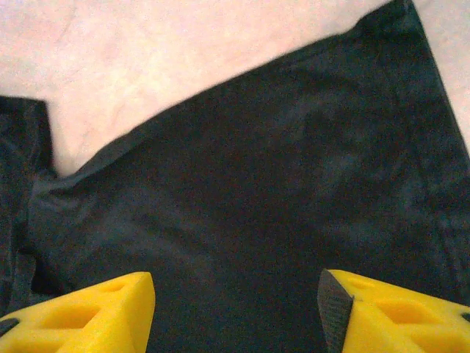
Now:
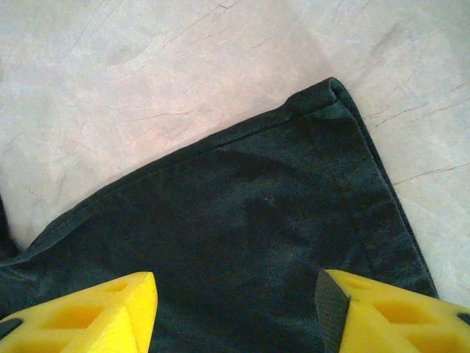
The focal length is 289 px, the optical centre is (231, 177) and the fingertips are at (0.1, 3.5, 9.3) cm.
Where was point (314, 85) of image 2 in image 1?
[386, 5]
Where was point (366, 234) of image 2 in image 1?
[419, 138]
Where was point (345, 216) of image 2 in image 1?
[401, 123]
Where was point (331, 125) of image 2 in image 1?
[398, 38]
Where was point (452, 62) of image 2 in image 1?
out of view
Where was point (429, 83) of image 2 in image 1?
out of view
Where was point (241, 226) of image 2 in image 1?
[297, 137]
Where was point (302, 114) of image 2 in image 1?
[371, 30]
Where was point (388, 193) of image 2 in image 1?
[444, 98]
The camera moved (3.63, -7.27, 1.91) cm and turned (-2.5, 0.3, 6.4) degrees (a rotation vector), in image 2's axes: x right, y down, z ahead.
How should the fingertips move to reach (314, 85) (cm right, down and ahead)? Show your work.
Same point in image 1: (386, 5)
Lens distortion: small
Without the rotation = (386, 5) rotated by (2.5, -0.3, -6.4) degrees = (367, -29)
Parallax in y = -29 - 85 = -114 px
Pixels from centre = -29 - 177 = -206 px
Depth = (focal length * move down - pixels from centre * move ahead) / parallax = (289 * (-7.27) - (-206) * 1.91) / (-114) = (-2101.03 - (-393.46)) / (-114) = -1707.57 / (-114) = 15.0 cm
Right of the camera = (x - centre x) * depth / focal length = (314 - 231) * 15.0 / 289 = 4.3 cm
Down from the camera = (y - centre y) * depth / focal length = (85 - 177) * 15.0 / 289 = -4.8 cm
From the fingertips = (right, down, depth) - fingertips = (4.3, -4.8, 15.0) - (0.1, 3.5, 9.3) = (4.2, -8.3, 5.7) cm
Would the fingertips close on that exact spot? no
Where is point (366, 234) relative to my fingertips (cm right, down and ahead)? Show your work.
Same point in image 1: (419, 138)
Lens distortion: small
Without the rotation = (419, 138) rotated by (2.5, -0.3, -6.4) degrees = (412, 104)
Parallax in y = 104 - 234 = -130 px
Pixels from centre = 104 - 177 = -73 px
Depth = (focal length * move down - pixels from centre * move ahead) / parallax = (289 * (-7.27) - (-73) * 1.91) / (-130) = (-2101.03 - (-139.43)) / (-130) = -1961.6 / (-130) = 15.1 cm
Right of the camera = (x - centre x) * depth / focal length = (366 - 231) * 15.1 / 289 = 7.1 cm
Down from the camera = (y - centre y) * depth / focal length = (234 - 177) * 15.1 / 289 = 3.0 cm
From the fingertips = (right, down, depth) - fingertips = (7.1, 3.0, 15.1) - (0.1, 3.5, 9.3) = (7.0, -0.5, 5.8) cm
Would the fingertips close on that exact spot? no
